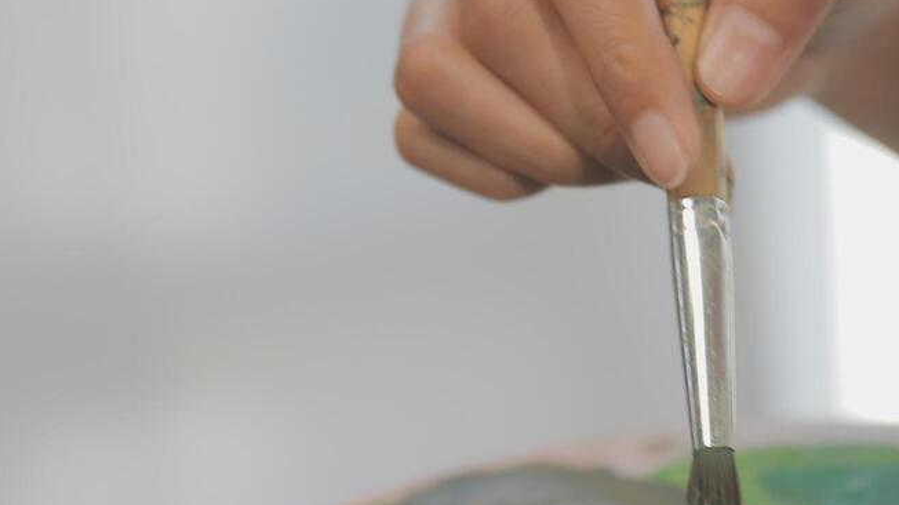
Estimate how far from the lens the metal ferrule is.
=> 0.493 m
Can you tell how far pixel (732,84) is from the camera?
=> 0.486 m
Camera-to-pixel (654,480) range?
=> 0.547 m
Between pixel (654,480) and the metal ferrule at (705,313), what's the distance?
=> 0.063 m
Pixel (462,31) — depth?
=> 0.524 m
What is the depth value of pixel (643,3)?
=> 0.484 m
